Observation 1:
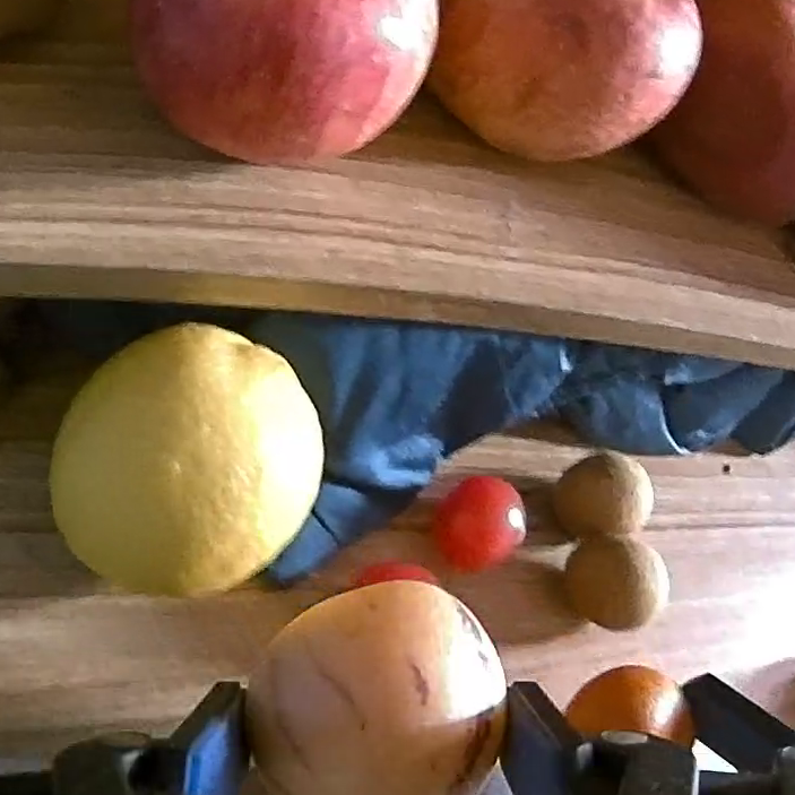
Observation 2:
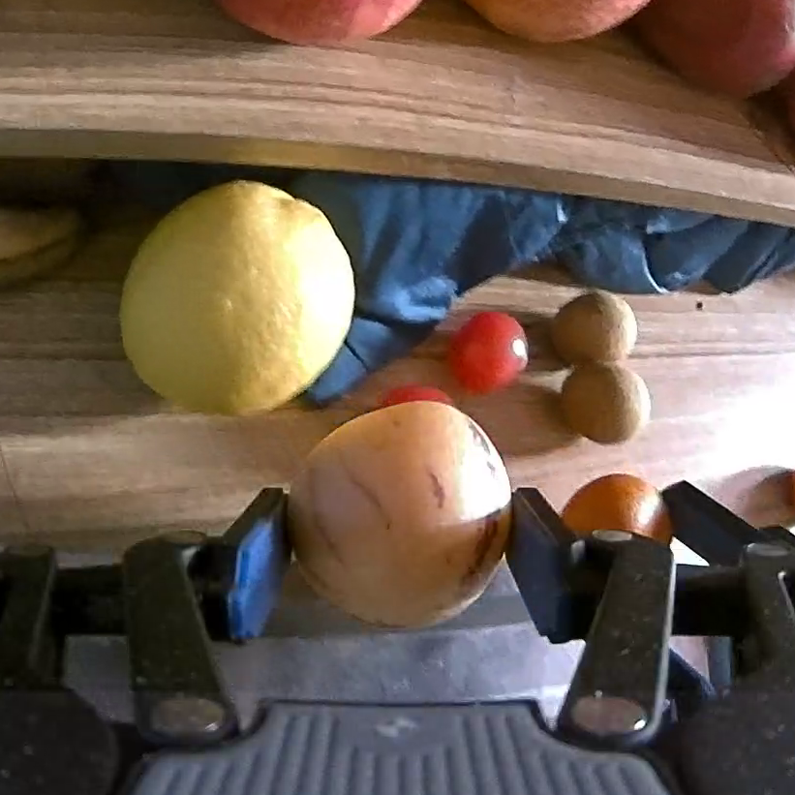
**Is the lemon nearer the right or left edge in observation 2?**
Left.

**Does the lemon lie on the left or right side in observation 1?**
Left.

